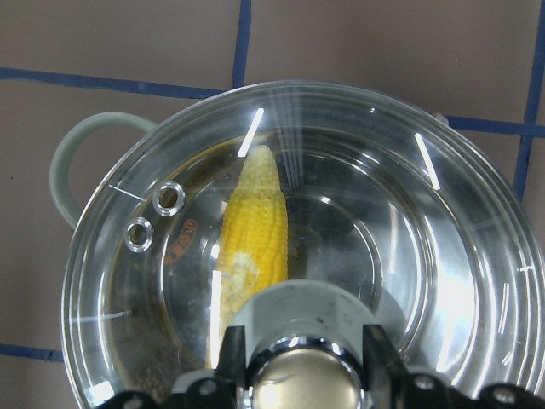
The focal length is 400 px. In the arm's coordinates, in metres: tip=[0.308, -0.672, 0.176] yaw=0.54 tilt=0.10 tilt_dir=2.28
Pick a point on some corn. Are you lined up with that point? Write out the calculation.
Corn: at (252, 257)
Where the gripper would land: (303, 347)
Error right in the image ≈ -0.025 m
Error up in the image ≈ 0.026 m
Image right, in the arm's axes = (cos(yaw), sin(yaw)) = (cos(0.54), sin(0.54)) = (0.858, 0.514)
Image up, in the arm's axes = (-sin(yaw), cos(yaw)) = (-0.514, 0.858)
Move = error right · image right + error up · image up = -0.025 · (0.858, 0.514) + 0.026 · (-0.514, 0.858) = (-0.035, 0.009) m
Goal = tip + move = (0.308, -0.672) + (-0.035, 0.009) = (0.273, -0.663) m
Distance to move = √((-0.035)² + 0.009²) = 0.036 m
Lined up (within 0.02 m)? 0.036 ≥ 0.02, so no
